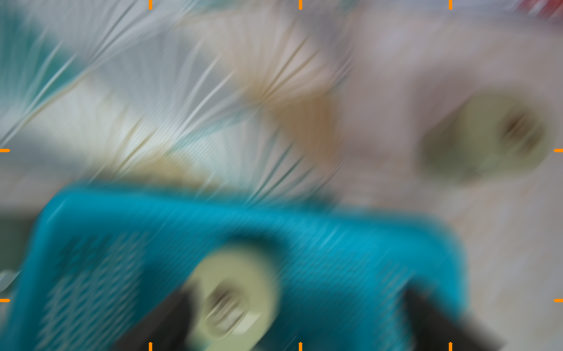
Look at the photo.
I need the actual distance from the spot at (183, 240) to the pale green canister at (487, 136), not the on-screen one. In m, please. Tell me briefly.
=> Around 0.349 m.
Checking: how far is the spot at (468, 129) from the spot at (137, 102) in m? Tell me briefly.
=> Just about 0.279 m.
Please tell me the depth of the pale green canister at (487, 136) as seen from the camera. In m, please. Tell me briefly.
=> 0.190 m from the camera.
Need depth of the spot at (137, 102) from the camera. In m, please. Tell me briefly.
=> 0.167 m from the camera.
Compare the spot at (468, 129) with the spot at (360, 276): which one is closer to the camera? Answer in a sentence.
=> It looks like the spot at (468, 129) is nearer.
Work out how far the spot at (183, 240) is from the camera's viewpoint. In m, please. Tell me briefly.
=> 0.294 m or so.
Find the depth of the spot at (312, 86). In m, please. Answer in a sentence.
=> It's 0.189 m away.
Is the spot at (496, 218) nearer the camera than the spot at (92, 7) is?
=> No.
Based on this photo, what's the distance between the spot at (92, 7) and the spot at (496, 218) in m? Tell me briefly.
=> Straight line: 0.438 m.
